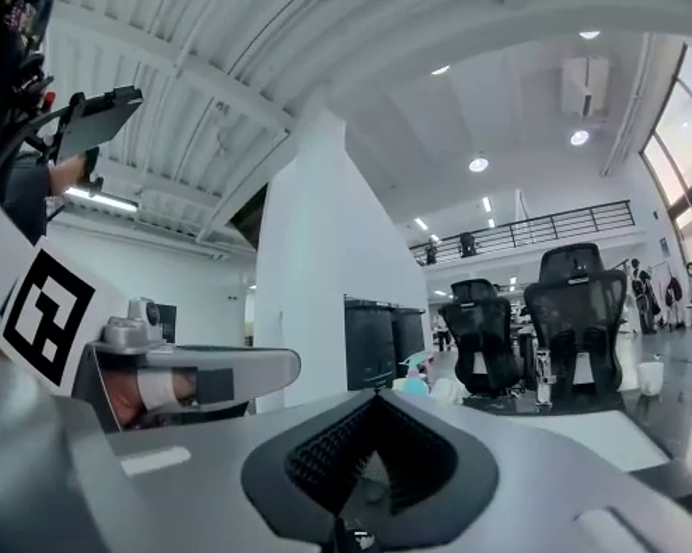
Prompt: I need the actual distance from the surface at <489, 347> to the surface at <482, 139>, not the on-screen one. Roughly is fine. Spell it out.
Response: five hundred fifty-nine centimetres

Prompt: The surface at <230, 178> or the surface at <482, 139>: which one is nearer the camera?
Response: the surface at <230, 178>

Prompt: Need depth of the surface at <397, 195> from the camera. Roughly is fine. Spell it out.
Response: six hundred eighty-eight centimetres

